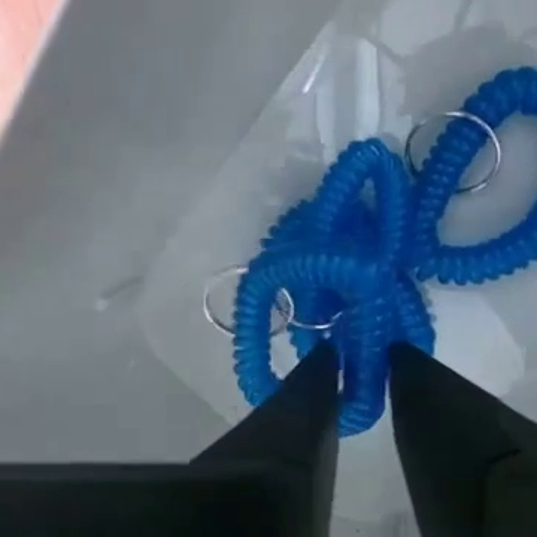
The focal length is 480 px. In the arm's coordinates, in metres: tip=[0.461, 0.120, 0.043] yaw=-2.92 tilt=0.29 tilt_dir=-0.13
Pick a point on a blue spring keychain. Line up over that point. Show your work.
Blue spring keychain: pixel (346, 251)
Going straight down, the gripper lands at: (357, 357)
Gap right in the picture ≈ -0.004 m
Gap up in the picture ≈ 0.023 m
Picture right, in the arm's axes = (cos(yaw), sin(yaw)) = (cos(-2.92), sin(-2.92)) = (-0.976, -0.220)
Picture up, in the arm's axes = (-sin(yaw), cos(yaw)) = (0.220, -0.976)
Move = gap right × picture right + gap up × picture up = -0.004 × (-0.976, -0.220) + 0.023 × (0.220, -0.976) = (0.009, -0.022) m
Target = tip + move = (0.461, 0.120) + (0.009, -0.022) = (0.470, 0.098) m
Distance to move = √(0.009² + (-0.022)²) = 0.024 m
Lined up already (within 0.02 m)? 0.024 ≥ 0.02, so no
